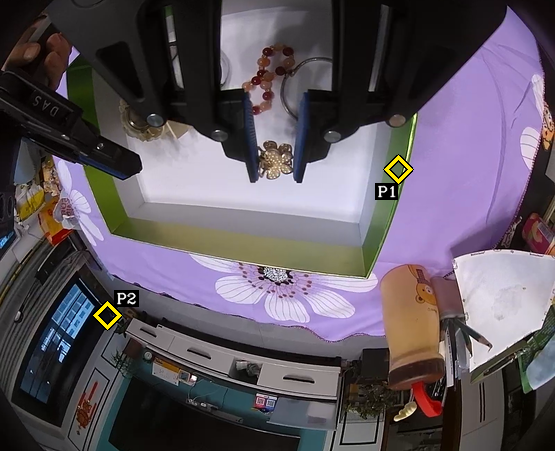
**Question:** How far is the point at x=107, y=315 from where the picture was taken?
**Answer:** 78.7 in

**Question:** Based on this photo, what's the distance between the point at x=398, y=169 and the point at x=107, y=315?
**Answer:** 126.8 in

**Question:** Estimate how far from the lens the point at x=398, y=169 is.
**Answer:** 4.1 in

